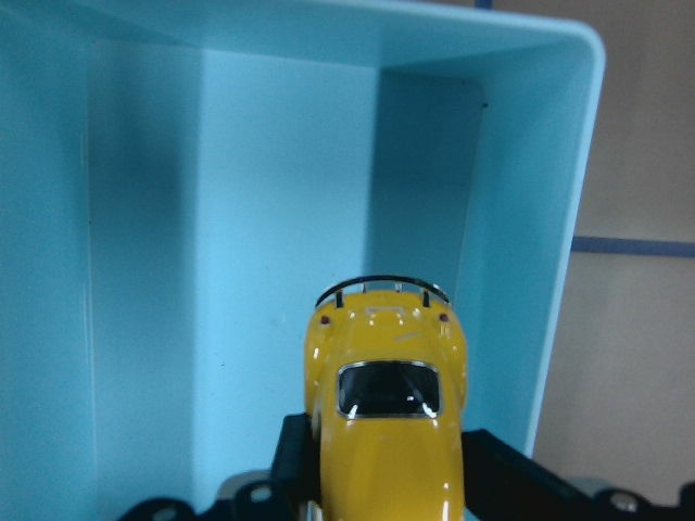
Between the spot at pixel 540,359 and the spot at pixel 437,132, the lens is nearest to the spot at pixel 540,359.
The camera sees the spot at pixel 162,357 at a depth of 31 cm.
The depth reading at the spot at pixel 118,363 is 31 cm.
